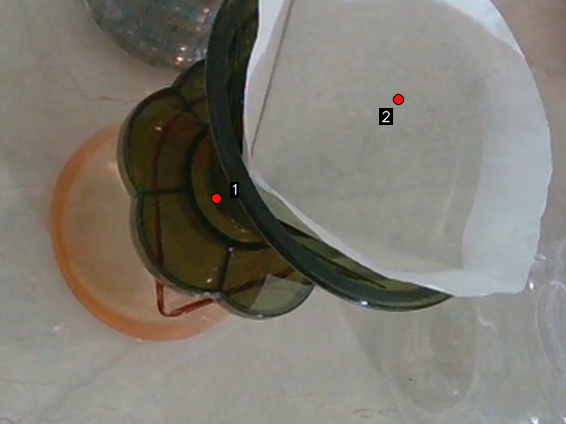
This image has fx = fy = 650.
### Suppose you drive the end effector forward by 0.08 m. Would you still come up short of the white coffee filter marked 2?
yes

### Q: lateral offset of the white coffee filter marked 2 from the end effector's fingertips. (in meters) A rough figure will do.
right: 0.05

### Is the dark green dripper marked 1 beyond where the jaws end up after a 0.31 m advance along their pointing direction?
no

